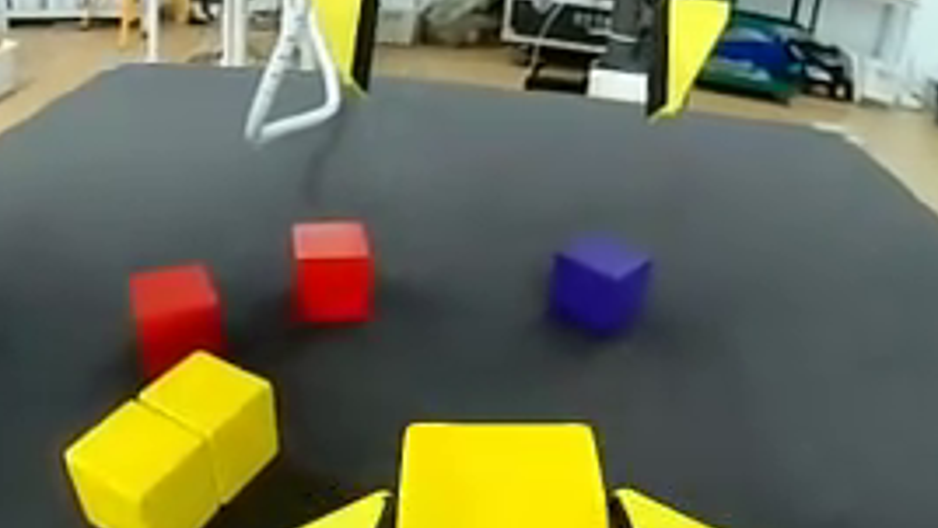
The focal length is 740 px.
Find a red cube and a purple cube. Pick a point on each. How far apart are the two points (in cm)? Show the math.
Red cube: at (334, 257), depth ≈ 28.4 cm
Purple cube: at (603, 274), depth ≈ 30.1 cm
Difference across the image ≈ 10.7 cm
Depth difference = 30.1 - 28.4 = 1.7 cm
Total distance = √(difference across the image² + depth difference²) = √(10.7² + 1.7²) = 10.8 cm
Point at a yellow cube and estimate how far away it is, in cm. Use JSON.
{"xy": [145, 484], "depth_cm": 16.6}
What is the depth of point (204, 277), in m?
0.255
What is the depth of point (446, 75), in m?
3.476
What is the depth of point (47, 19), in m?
3.773
